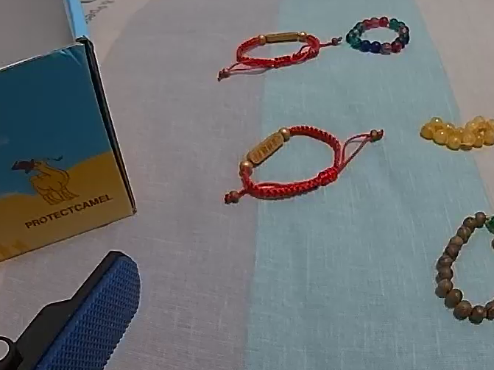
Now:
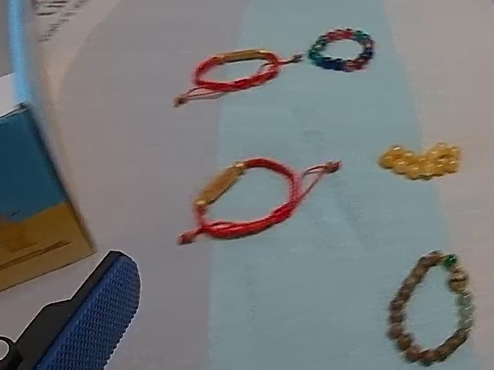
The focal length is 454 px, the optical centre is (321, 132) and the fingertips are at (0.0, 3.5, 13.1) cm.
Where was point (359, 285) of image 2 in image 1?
[405, 245]
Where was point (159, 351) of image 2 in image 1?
[198, 312]
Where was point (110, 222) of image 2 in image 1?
[149, 186]
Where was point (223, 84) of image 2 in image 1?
[265, 60]
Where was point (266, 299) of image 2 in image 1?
[313, 257]
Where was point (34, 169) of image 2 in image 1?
[86, 109]
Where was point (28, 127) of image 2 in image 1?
[85, 61]
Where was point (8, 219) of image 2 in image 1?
[51, 165]
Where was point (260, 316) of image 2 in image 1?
[306, 274]
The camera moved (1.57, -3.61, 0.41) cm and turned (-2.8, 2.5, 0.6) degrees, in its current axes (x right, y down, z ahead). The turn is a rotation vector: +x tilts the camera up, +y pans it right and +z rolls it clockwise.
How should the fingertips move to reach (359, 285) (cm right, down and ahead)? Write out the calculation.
Match in image 1: (405, 245)
Lens distortion: small
Corrected for the turn = (405, 245) rotated by (2.8, -2.5, -0.6) degrees = (385, 220)
Disparity in y = 220 - 285 = -65 px
Pixels from centre = 220 - 132 = 88 px
Depth = (focal length * move down - pixels from centre * move ahead) / disparity = (454 * (-3.61) - 88 * 0.41) / (-65) = (-1638.94 - 36.08) / (-65) = -1675.02 / (-65) = 25.8 cm
Right of the camera ~ 2.2 cm
Down from the camera ~ 9.0 cm
Offset = (right, down, depth) - fingertips = (2.2, 9.0, 25.8) - (0.0, 3.5, 13.1) = (2.2, 5.5, 12.7) cm
Would closing now pinch that exact spot? no
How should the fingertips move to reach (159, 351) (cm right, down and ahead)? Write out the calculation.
Match in image 1: (198, 312)
Lens distortion: too large to triangulate
Depth ~ 20.8 cm
Right of the camera ~ -8.5 cm
Down from the camera ~ 11.5 cm
Offset = (right, down, depth) - fingertips = (-8.5, 11.5, 20.8) - (0.0, 3.5, 13.1) = (-8.5, 8.0, 7.7) cm
Would closing now pinch that exact spot? no
